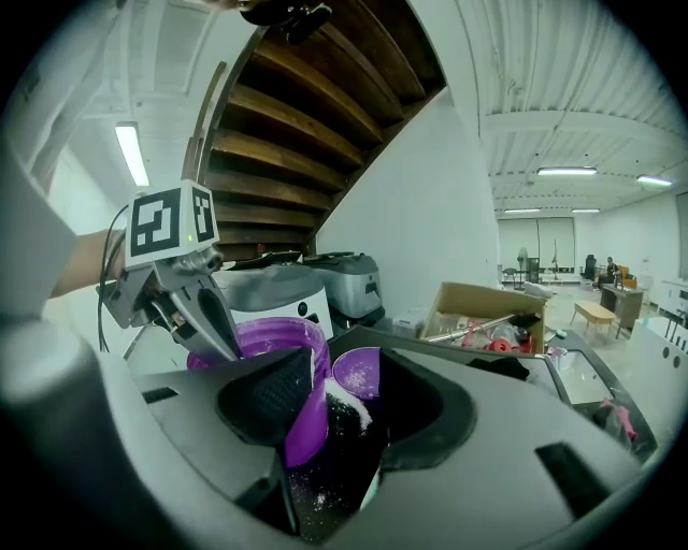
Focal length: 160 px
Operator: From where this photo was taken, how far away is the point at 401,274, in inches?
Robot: Around 52.3 in.
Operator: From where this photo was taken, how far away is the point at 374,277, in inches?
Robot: Around 47.4 in.
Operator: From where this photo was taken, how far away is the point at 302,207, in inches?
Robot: Around 61.1 in.
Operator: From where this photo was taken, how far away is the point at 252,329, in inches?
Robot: Around 9.2 in.
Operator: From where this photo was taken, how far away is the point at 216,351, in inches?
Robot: Around 4.8 in.
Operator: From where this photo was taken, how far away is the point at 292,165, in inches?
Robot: Around 41.3 in.
